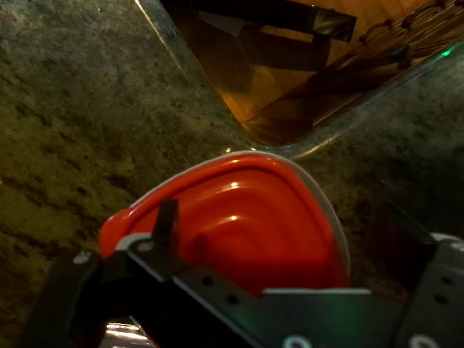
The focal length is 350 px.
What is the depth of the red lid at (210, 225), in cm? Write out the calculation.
True size ~ 16.1 cm
Edge pixels: (99, 235), (325, 216)
Size in pixels = sqrt((325 - 99)**2 + (235 - 216)**2) = 227 px
Depth = focal length * true size / size in pixels = 350 * 16.1 / 227 = 24.8 cm
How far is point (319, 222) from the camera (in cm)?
24.8
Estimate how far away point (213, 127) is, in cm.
32.7
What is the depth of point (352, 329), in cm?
8.3
